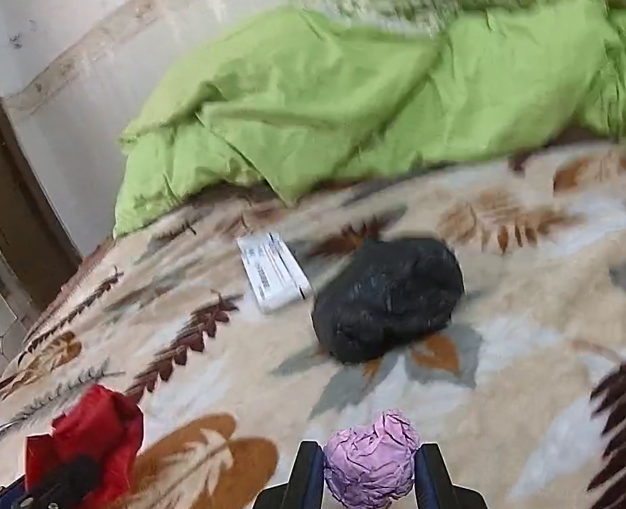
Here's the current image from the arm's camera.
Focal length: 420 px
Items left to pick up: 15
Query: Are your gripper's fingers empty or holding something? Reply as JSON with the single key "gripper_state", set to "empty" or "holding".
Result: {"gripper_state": "holding"}
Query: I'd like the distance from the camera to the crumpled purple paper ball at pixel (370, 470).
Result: I'd estimate 10.4 cm.
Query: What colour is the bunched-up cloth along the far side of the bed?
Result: Bright green.
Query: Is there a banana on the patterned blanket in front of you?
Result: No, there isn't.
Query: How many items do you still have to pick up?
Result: I still have 15 items to pick up.
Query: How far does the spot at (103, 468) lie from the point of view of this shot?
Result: I'd say 16.5 cm.
